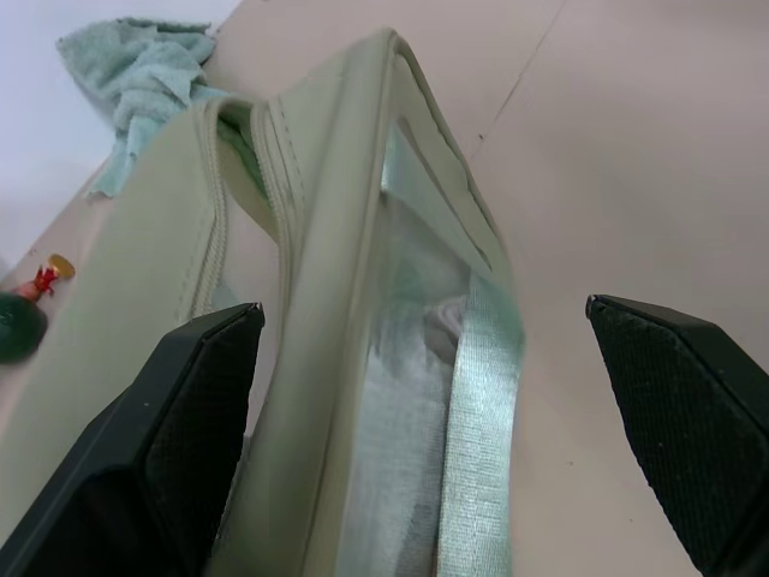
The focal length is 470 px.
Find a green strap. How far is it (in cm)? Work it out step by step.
Position in the image: (481, 410)
Opposite edges: (447, 423), (512, 427)
Apparent size = √((512 - 447)² + (427 - 423)²) = 65 px
True size ≈ 2.6 cm
Distance from the camera = focal length × true size / apparent size = 470 × 2.6 / 65 = 18.8 cm
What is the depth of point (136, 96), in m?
0.436
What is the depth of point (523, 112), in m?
0.294
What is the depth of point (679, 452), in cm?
7.2
